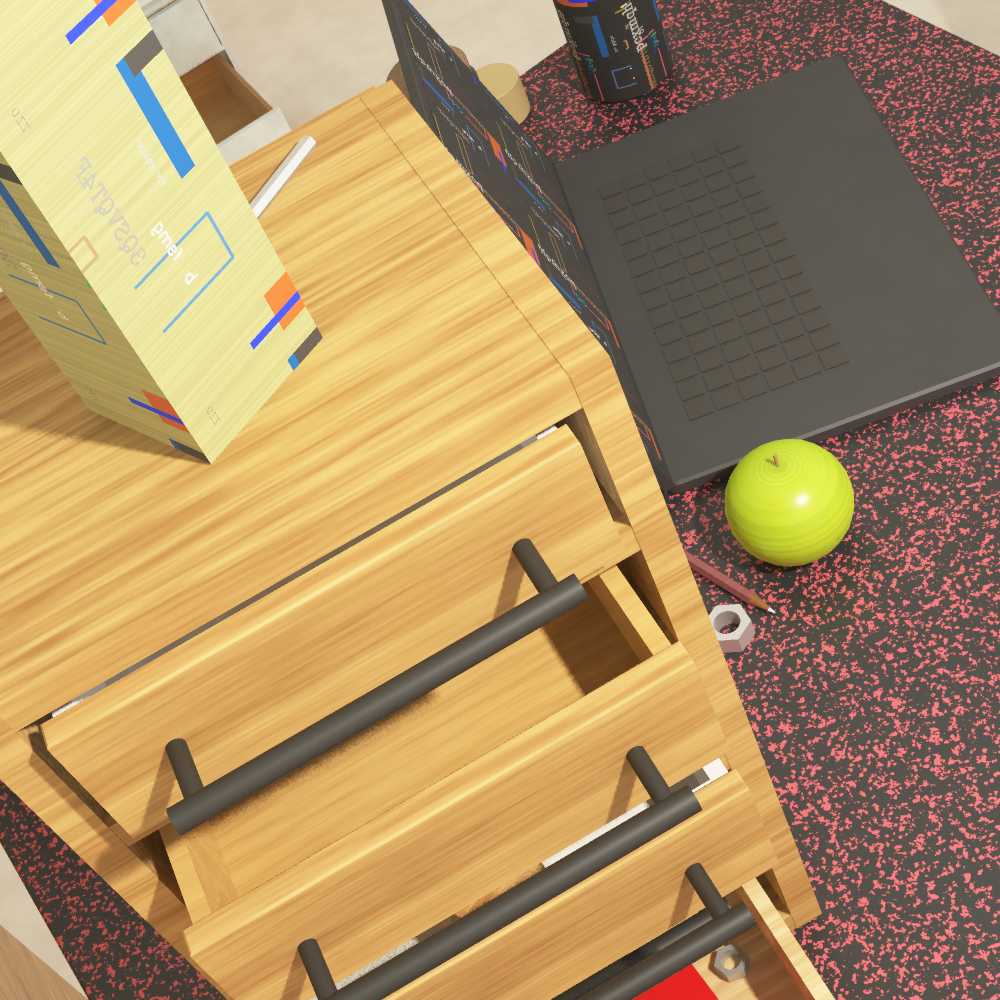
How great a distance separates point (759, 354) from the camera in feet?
3.890

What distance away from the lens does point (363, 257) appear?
68.9 centimetres

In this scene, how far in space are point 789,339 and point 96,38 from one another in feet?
2.358

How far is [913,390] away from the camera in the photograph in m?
1.127

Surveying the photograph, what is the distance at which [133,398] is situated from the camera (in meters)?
0.637

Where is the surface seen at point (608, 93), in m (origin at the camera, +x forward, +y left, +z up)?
(1.411, -0.087, 0.327)

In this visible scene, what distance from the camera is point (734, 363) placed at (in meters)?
1.188

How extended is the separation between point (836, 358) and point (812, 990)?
0.467m

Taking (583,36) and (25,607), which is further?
(583,36)

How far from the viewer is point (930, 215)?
1.219 meters

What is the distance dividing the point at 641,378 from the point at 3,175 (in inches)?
27.92

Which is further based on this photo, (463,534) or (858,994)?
(858,994)

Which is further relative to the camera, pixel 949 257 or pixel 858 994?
pixel 949 257

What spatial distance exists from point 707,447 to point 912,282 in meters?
0.185

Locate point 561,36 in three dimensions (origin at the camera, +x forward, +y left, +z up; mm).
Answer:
(2978, -104, 786)

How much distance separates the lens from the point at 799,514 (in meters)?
1.033

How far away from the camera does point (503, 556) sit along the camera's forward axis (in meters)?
0.638
